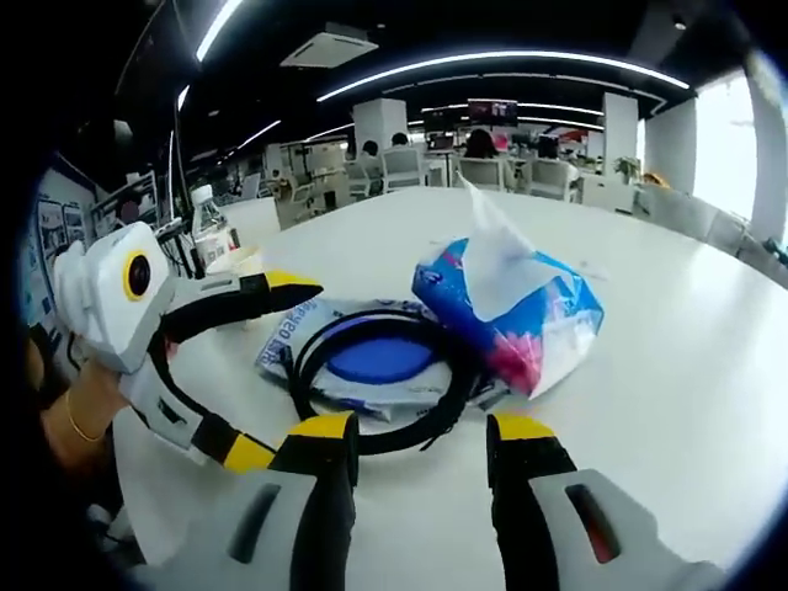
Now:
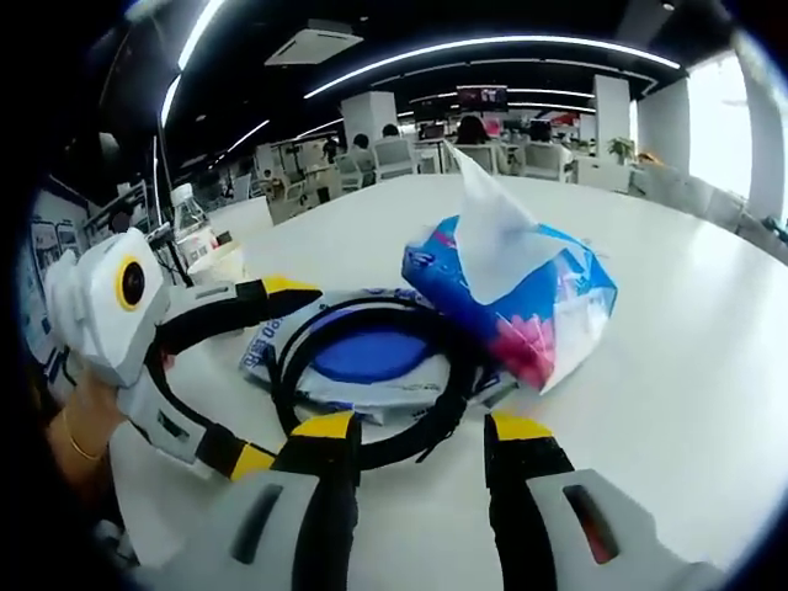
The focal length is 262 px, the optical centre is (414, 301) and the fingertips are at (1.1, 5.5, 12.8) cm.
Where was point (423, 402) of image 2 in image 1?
[426, 402]
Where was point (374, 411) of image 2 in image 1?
[383, 408]
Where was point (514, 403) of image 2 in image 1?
[508, 406]
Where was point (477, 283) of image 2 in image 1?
[479, 302]
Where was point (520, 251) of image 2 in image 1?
[519, 275]
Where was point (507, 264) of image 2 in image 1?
[507, 286]
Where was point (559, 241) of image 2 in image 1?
[553, 269]
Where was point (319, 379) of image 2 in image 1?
[333, 379]
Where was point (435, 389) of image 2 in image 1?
[437, 392]
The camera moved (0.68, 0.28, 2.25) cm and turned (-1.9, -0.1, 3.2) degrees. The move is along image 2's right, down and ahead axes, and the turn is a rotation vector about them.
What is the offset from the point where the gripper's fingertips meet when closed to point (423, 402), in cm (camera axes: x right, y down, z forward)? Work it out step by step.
Match in image 1: (426, 402)
Lens distortion: too large to triangulate
Depth ≈ 13.7 cm
Right of the camera ≈ 0.5 cm
Down from the camera ≈ 5.6 cm
Offset = (right, down, depth) - fingertips = (0.5, 5.6, 13.7) - (1.1, 5.5, 12.8) = (-0.6, 0.1, 0.9) cm
Would closing now pinch that exact spot? maybe
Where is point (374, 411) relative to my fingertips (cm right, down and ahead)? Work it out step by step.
Match in image 1: (383, 408)
Lens distortion: small
Corrected for the turn = (383, 408) rotated by (1.9, 0.1, -3.2) degrees = (390, 400)
Parallax in x = 390 - 374 = 16 px
Pixels from centre = 390 - 414 = -24 px
Depth = (focal length * move right - pixels from centre * move ahead) / parallax = (262 * 0.68 - (-24) * 2.25) / 16 = (178.16 - (-54)) / 16 = 232.16 / 16 = 14.5 cm
Right of the camera ≈ -2.4 cm
Down from the camera ≈ 6.6 cm
Offset = (right, down, depth) - fingertips = (-2.4, 6.6, 14.5) - (1.1, 5.5, 12.8) = (-3.5, 1.1, 1.7) cm
Would closing now pinch that exact spot? no
